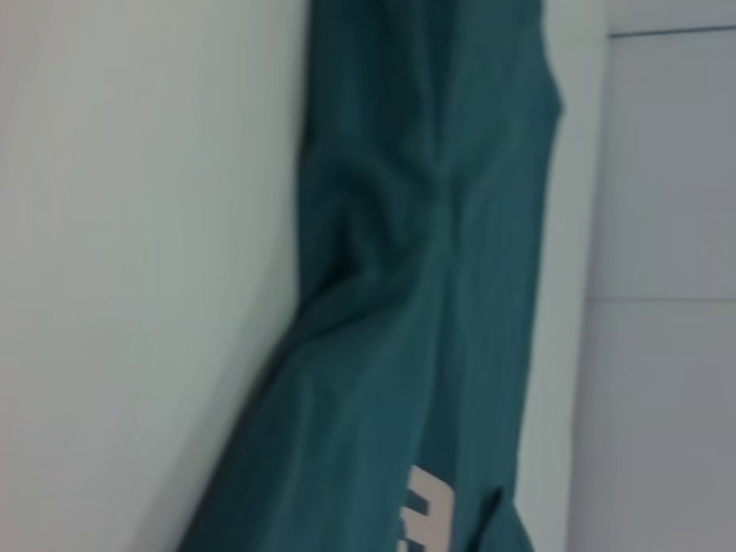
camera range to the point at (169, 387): 23.8 cm
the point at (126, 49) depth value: 22.0 cm
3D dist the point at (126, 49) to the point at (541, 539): 71.6 cm
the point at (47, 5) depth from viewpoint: 19.3 cm
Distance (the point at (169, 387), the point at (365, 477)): 11.0 cm
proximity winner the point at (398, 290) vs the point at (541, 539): The point at (398, 290)
